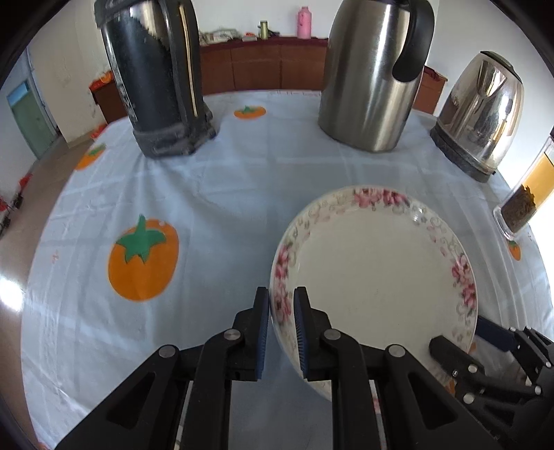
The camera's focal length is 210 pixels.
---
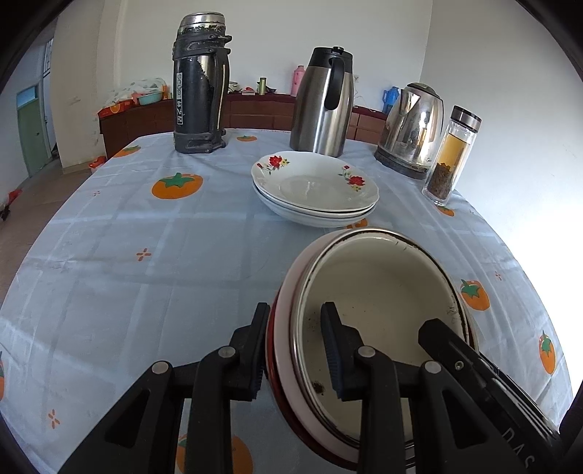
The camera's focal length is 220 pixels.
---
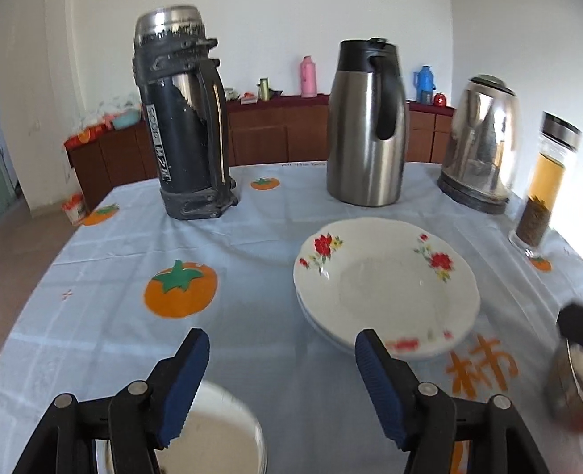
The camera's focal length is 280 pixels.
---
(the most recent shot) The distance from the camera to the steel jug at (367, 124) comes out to 35.5 cm.
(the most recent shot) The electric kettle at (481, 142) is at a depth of 38.1 cm.
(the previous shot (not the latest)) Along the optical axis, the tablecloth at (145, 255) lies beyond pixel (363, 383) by 14.7 cm.
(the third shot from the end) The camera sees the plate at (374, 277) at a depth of 15.5 cm.
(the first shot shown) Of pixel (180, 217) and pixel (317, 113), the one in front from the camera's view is pixel (180, 217).
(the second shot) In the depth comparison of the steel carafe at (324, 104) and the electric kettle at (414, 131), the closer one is the steel carafe.
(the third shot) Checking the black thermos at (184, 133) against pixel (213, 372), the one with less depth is pixel (213, 372).
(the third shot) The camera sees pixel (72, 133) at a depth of 176.5 cm.
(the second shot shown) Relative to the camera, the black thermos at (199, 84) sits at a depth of 32.3 cm.
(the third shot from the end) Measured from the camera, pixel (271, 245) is 18.3 cm away.
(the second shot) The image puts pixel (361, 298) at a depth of 12.8 cm.
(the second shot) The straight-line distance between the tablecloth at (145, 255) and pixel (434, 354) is 27.2 cm.
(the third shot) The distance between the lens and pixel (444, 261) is 25.8 cm.
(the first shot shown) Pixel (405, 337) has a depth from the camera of 13.0 cm.
